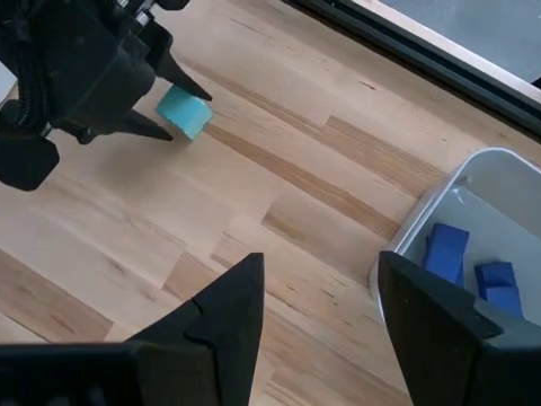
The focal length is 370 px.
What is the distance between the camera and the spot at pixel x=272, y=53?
0.335 m
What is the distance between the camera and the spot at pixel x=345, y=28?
0.332 m
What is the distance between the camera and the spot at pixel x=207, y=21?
0.343 m
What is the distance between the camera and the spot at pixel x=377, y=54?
0.328 m
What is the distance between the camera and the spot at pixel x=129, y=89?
0.205 m
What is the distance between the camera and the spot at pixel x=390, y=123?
0.321 m
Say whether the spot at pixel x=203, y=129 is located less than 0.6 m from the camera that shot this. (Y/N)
Y
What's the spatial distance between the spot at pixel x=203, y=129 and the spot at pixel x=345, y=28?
0.160 m
